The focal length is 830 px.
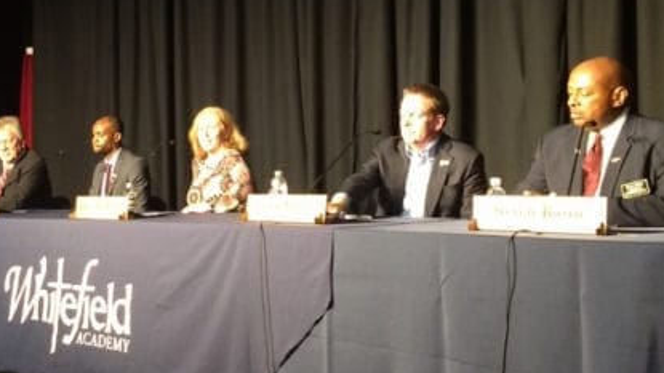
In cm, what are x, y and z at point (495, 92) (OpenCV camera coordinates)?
(73, -43, 384)

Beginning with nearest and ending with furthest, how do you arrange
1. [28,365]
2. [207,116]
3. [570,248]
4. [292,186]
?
[570,248] → [28,365] → [207,116] → [292,186]

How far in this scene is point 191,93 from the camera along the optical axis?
5.19m

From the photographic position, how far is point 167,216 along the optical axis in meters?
2.67

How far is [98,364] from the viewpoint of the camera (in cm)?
245

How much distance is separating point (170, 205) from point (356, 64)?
5.14ft

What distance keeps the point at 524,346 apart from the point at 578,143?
1179mm

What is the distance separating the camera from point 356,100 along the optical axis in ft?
14.2

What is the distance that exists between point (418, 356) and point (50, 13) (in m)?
5.24

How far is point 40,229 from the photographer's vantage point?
2612 millimetres

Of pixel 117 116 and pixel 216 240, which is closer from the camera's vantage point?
pixel 216 240

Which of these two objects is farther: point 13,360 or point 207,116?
point 207,116

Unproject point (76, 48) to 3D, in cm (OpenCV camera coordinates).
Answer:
(-190, -102, 598)

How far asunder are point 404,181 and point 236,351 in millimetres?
1209

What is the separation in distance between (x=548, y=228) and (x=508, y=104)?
83.8 inches

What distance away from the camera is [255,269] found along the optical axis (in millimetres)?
2079

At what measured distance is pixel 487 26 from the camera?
12.7 ft

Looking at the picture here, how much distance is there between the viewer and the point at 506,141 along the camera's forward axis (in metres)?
3.77

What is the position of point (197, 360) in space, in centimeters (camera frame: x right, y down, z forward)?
(-36, 46, 220)

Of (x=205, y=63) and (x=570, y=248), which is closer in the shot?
(x=570, y=248)

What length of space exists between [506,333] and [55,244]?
4.88 ft

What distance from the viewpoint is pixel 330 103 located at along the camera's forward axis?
448cm

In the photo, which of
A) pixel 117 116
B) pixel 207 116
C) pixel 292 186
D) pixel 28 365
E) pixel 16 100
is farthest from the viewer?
pixel 16 100
